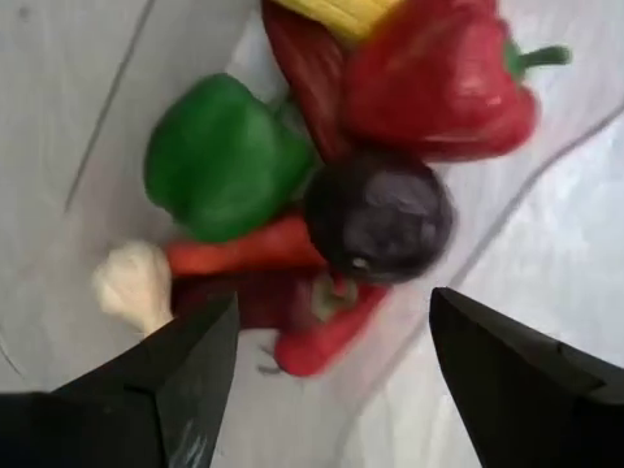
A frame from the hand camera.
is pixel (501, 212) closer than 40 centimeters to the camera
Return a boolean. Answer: true
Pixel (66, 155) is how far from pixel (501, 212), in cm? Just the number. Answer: 28.2
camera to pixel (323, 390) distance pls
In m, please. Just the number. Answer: 0.300
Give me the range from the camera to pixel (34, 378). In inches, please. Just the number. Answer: 12.8
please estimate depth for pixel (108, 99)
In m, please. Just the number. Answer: 0.265
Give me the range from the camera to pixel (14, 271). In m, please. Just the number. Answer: 0.303
